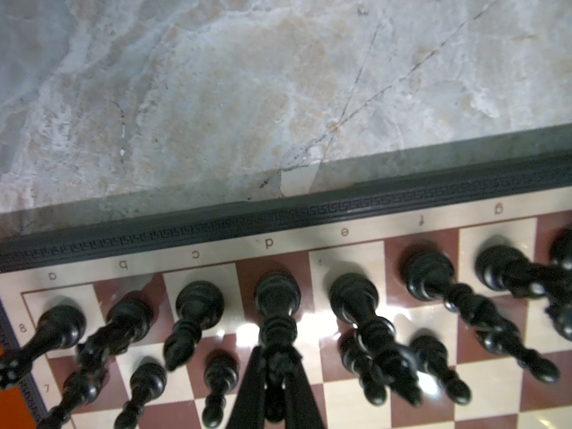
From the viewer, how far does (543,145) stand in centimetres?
11.5

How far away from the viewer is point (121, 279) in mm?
98

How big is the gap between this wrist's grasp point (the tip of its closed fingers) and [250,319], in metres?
0.02

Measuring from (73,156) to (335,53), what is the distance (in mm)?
120

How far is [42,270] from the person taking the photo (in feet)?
0.31

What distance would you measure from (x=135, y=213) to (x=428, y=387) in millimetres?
158

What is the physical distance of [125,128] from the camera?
4.00 inches

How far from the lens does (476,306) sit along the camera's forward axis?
0.247 ft

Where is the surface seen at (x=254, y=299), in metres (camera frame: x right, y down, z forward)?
(-0.013, 0.032, 0.097)

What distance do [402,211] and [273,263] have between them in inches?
2.19

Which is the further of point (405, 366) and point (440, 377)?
point (440, 377)

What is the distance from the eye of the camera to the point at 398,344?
6.9cm

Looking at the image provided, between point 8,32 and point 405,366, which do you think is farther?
point 8,32

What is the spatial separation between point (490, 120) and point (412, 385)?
10.9cm

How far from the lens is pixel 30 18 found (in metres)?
0.09

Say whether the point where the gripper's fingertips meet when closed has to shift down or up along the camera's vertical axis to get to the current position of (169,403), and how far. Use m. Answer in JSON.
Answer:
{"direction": "down", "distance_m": 0.032}

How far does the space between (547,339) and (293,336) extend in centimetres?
12.4

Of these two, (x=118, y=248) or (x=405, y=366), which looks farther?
(x=118, y=248)

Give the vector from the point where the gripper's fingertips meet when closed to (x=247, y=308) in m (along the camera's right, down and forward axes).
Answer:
(-0.010, -0.015, 0.011)

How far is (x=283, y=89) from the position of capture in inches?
4.06

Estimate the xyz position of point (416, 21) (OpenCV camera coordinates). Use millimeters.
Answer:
(52, -72, 102)

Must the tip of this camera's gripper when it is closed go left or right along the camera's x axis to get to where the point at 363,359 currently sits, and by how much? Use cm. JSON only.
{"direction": "right", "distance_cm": 3.9}

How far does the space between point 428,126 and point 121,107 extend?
132 mm

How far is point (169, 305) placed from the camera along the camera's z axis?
0.10 meters

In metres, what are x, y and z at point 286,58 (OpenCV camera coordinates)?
(0.000, -0.060, 0.101)
